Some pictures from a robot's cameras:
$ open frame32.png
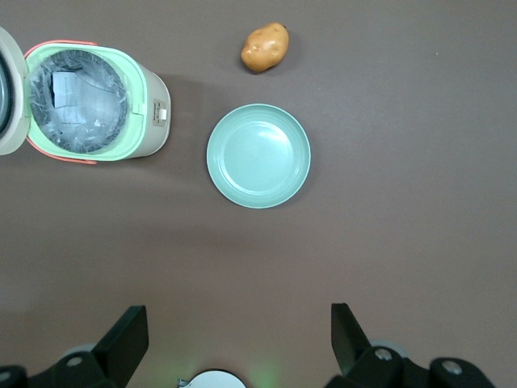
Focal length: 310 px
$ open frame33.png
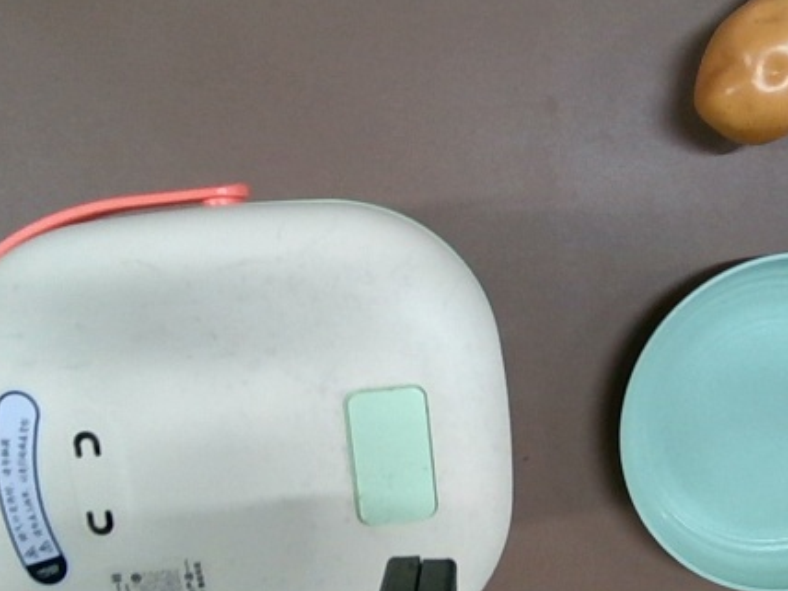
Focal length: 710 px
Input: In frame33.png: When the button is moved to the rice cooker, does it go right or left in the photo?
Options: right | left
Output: left
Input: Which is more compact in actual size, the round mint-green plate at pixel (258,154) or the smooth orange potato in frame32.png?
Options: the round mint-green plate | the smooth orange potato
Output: the smooth orange potato
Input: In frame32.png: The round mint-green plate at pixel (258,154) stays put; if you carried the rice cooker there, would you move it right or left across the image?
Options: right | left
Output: right
